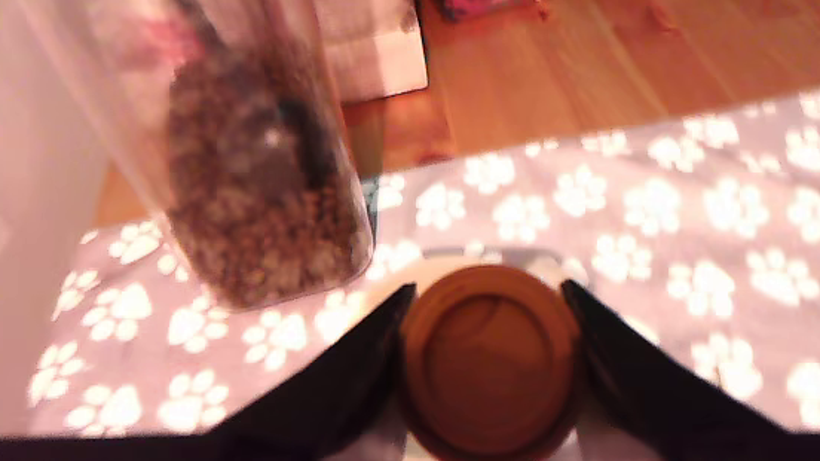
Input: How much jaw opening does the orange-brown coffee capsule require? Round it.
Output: Around 3 cm across.
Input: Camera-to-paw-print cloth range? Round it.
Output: 36 cm or so.
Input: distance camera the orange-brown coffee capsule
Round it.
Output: The orange-brown coffee capsule sits about 10 cm away.
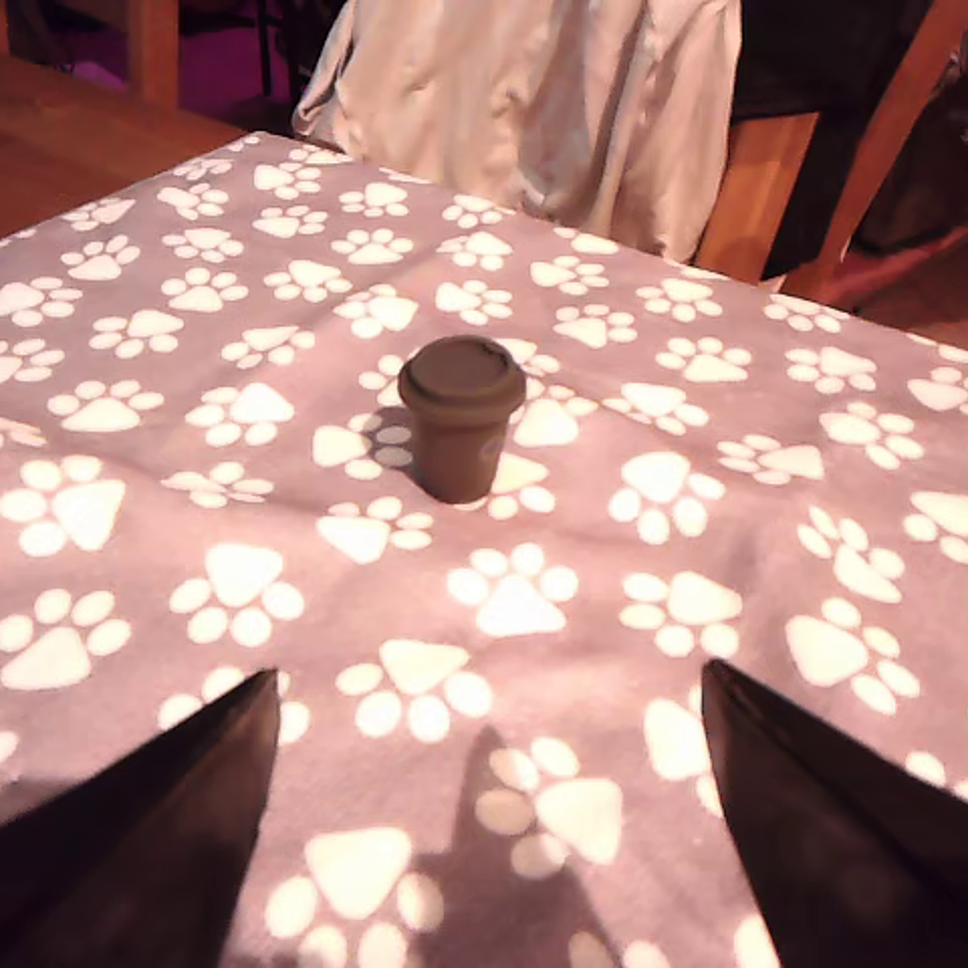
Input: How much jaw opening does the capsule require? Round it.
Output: Around 3 cm across.
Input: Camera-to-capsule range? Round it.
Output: 24 cm or so.
